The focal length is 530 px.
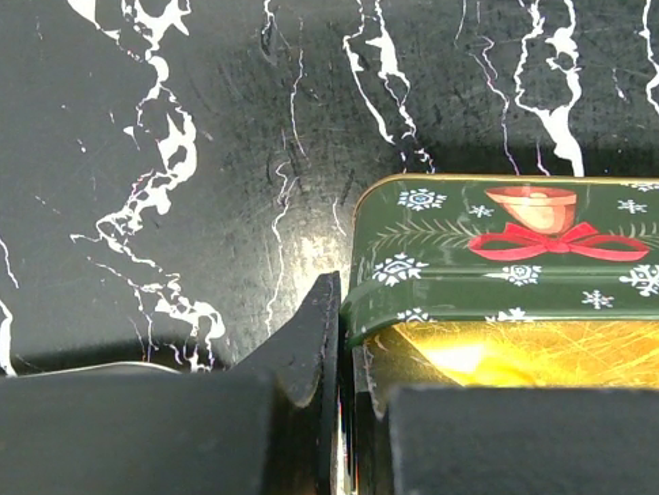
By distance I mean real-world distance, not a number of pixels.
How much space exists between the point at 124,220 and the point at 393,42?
132 millimetres

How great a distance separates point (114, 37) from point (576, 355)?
8.09 inches

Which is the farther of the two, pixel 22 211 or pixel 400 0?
pixel 22 211

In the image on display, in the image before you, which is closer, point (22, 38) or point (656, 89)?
point (656, 89)

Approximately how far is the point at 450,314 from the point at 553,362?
0.227ft

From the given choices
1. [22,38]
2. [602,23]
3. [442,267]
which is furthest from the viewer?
[22,38]

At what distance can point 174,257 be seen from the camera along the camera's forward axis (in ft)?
0.74

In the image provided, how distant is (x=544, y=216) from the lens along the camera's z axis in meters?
0.11

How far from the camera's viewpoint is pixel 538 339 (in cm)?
14.6

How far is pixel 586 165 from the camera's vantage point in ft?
0.64

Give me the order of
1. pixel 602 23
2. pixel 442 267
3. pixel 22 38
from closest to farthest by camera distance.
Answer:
1. pixel 442 267
2. pixel 602 23
3. pixel 22 38

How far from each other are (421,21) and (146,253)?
0.15 meters

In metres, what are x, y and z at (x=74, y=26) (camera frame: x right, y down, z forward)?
(-0.104, -0.090, 0.215)

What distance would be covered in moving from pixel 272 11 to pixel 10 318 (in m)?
0.18

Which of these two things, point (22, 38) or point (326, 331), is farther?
point (22, 38)

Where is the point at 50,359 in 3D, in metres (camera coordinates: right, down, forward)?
(-0.125, 0.050, 0.245)

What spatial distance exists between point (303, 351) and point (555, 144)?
145 millimetres

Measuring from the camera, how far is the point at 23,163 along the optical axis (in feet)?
0.75

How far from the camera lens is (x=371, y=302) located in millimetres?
107

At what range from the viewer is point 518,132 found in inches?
7.69

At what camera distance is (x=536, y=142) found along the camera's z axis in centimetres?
19.5

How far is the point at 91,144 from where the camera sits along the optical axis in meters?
0.22

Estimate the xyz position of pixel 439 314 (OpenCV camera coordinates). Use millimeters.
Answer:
(20, 12, 97)
